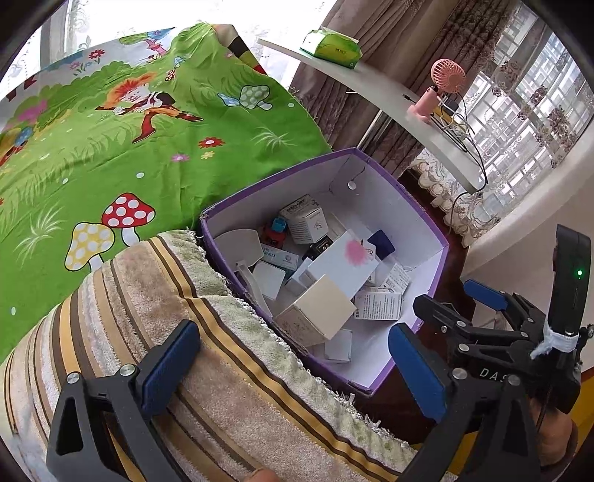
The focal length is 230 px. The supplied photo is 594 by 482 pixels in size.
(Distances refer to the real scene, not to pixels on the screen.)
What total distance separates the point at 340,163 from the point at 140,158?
32.0 cm

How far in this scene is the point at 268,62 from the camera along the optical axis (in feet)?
2.20

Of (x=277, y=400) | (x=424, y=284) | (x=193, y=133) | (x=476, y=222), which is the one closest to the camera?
(x=277, y=400)

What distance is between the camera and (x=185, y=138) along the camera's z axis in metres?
0.26

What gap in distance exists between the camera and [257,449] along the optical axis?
7.2cm

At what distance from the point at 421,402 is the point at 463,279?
153.6 cm

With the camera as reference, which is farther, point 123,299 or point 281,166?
point 281,166

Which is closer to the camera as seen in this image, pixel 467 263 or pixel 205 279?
pixel 205 279

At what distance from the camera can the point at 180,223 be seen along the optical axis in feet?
0.67

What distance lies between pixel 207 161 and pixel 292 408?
0.27 meters

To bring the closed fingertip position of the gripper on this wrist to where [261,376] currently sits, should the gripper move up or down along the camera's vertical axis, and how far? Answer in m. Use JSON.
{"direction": "down", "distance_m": 0.025}

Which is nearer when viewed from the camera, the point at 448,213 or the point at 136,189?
the point at 136,189

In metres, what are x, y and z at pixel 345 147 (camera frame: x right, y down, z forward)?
(0.308, -0.640, 1.205)

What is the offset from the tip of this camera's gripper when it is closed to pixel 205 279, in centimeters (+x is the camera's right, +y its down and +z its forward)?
(-5.7, -1.9, 1.3)

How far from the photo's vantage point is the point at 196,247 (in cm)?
18.2

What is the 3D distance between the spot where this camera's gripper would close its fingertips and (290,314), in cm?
9.7

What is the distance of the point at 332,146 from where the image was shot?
48.35 inches

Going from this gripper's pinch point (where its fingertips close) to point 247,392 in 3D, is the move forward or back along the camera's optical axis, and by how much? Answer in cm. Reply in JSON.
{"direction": "back", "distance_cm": 4.0}

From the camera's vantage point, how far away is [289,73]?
736mm

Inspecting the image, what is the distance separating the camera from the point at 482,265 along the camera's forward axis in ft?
3.37

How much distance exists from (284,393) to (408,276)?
13.08 inches

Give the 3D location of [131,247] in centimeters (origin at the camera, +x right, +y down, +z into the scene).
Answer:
(-12.5, -0.7, 14.6)

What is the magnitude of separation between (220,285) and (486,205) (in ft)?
5.47

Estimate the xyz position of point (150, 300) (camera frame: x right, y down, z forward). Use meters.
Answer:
(-0.078, 0.024, 0.106)

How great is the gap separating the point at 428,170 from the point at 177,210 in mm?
1652

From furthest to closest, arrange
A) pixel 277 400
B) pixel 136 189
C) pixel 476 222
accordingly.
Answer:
pixel 476 222 → pixel 136 189 → pixel 277 400

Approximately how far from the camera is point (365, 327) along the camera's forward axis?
0.31 meters
